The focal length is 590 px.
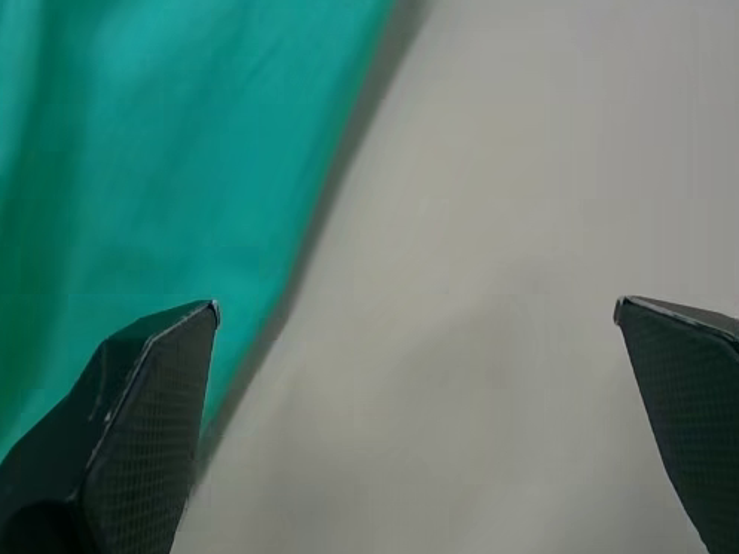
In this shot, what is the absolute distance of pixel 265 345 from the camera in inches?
5.82

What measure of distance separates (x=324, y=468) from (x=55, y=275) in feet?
0.282

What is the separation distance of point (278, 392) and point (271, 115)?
75 mm

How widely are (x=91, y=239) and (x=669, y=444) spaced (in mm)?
140

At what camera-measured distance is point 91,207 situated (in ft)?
0.503

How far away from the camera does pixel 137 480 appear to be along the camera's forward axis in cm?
6.6

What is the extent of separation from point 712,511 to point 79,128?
16.4 cm

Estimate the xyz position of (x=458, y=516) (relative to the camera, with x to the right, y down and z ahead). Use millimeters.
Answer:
(19, 51, 124)

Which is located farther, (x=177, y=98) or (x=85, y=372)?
(x=177, y=98)

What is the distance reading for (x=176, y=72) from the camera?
0.158 m

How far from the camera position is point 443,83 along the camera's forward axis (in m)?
0.159

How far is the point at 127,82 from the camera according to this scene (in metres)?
0.158

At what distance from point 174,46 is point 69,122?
36 mm

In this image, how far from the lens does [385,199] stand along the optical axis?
0.504 ft

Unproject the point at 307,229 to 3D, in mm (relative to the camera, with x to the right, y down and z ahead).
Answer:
(-17, -13, 153)

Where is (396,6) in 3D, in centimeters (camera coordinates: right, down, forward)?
(0.8, -7.8, 16.6)

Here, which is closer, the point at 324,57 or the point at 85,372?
the point at 85,372

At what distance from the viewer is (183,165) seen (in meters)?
0.156

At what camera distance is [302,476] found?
137mm
